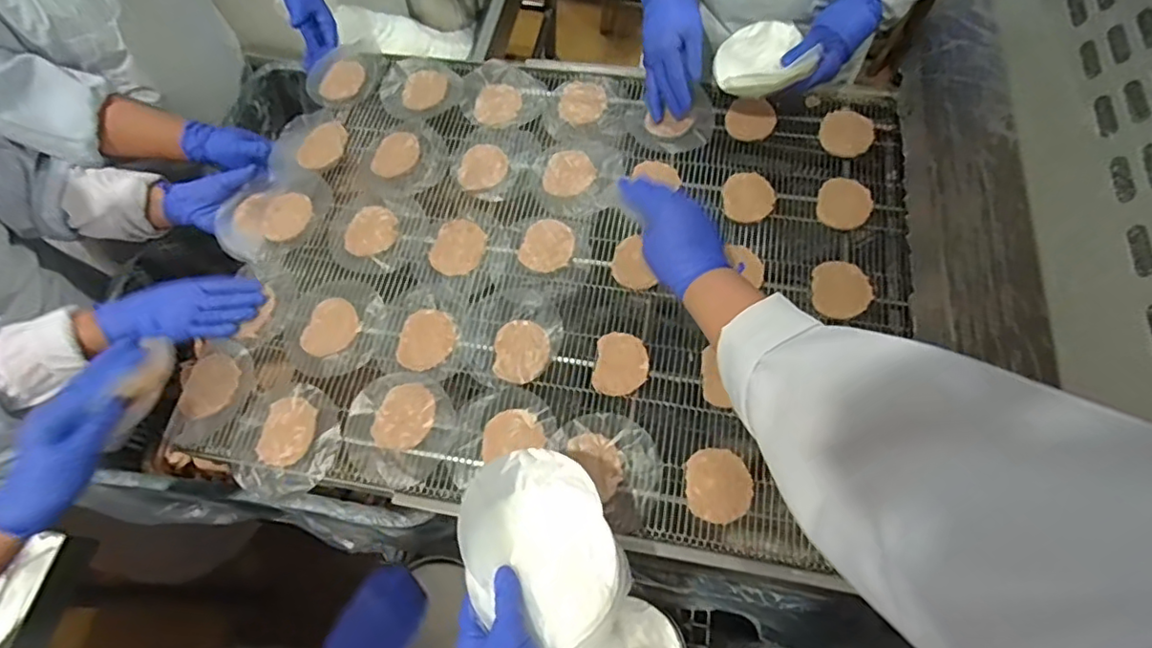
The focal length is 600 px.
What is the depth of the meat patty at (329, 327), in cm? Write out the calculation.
Endpoints: (302, 330), (360, 330)
Actual span ≈ 6.7 cm
Span in pixels = 360 - 302 = 58 px
Distance from the camera = focal length × actual span / span in pixels = 600 × 6.7 / 58 = 69.3 cm
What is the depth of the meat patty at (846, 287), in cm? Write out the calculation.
Endpoints: (810, 290), (874, 290)
Actual span ≈ 7.1 cm
Span in pixels = 874 - 810 = 64 px
Distance from the camera = focal length × actual span / span in pixels = 600 × 7.1 / 64 = 66.6 cm
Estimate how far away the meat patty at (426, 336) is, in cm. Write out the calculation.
Endpoints: (426, 309), (426, 371)
Actual span ≈ 7.1 cm
Span in pixels = 371 - 309 = 62 px
Distance from the camera = focal length × actual span / span in pixels = 600 × 7.1 / 62 = 68.7 cm
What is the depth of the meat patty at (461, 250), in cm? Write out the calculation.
Endpoints: (429, 250), (485, 250)
Actual span ≈ 6.9 cm
Span in pixels = 485 - 429 = 56 px
Distance from the camera = focal length × actual span / span in pixels = 600 × 6.9 / 56 = 73.9 cm
